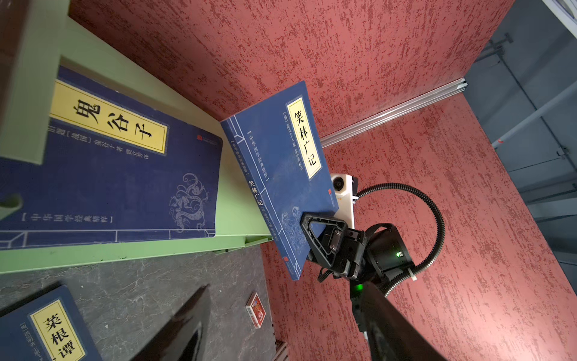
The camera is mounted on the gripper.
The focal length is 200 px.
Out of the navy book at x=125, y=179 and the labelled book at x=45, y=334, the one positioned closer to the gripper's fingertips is the navy book.
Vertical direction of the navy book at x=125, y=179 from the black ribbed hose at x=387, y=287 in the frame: up
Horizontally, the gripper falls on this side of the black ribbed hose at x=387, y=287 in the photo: left
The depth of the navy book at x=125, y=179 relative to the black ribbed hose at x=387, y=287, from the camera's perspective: closer.
